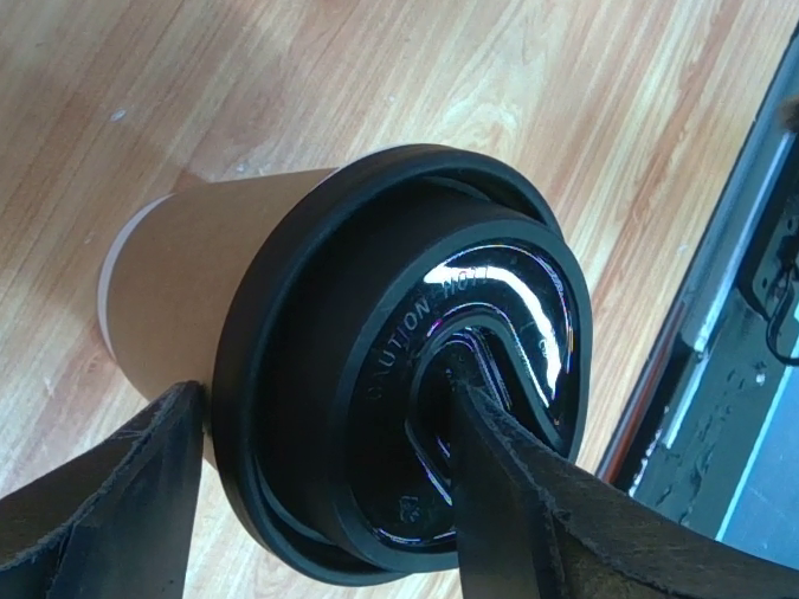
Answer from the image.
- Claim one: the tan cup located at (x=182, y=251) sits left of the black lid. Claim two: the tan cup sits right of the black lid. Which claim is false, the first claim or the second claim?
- the second claim
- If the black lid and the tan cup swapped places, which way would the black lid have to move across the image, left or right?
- left
